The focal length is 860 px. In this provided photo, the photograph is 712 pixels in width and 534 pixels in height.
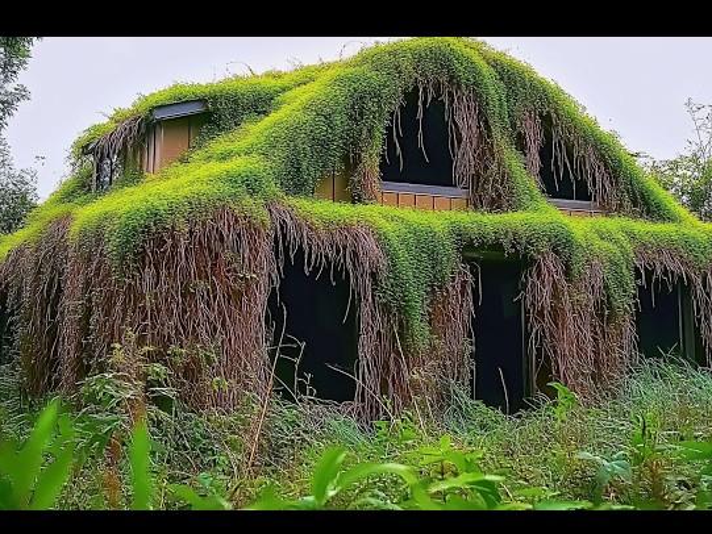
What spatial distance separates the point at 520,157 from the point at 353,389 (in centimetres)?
336

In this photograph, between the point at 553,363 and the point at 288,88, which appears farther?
the point at 288,88

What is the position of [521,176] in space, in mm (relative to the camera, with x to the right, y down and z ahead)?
(1688, -918, 8756)

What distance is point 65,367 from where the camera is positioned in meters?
6.58

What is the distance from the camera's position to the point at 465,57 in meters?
8.69

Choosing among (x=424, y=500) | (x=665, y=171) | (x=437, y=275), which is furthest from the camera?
(x=665, y=171)

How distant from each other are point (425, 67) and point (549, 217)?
6.33ft

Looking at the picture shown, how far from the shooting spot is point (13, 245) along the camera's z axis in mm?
8927

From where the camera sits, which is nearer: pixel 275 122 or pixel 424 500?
pixel 424 500

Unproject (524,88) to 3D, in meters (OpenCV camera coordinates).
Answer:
(1.81, -1.91, 9.24)

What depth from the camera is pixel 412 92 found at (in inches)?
340

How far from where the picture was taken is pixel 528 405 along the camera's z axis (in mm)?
7911

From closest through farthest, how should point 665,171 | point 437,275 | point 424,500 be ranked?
point 424,500 → point 437,275 → point 665,171

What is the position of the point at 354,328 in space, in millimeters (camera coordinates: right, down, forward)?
(-11, 509, 7145)

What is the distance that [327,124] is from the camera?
794 cm

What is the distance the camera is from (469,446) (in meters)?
5.36

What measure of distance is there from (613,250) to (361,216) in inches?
107

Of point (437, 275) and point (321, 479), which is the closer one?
point (321, 479)

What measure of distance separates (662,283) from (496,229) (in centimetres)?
257

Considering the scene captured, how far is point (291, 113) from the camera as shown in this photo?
25.8 feet

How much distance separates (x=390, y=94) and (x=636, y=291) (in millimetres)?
3095

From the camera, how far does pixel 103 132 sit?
9803 mm

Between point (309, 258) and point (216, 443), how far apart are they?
2.22m
